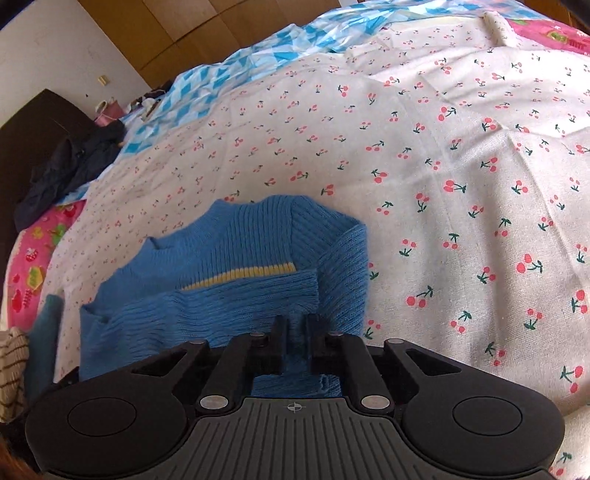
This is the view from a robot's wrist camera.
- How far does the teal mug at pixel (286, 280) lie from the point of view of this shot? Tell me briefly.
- There isn't a teal mug in this view.
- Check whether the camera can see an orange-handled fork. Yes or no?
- no
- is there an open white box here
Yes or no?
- no
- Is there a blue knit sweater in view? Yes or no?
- yes
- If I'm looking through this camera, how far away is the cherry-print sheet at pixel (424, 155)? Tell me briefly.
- I'd estimate 20 cm.
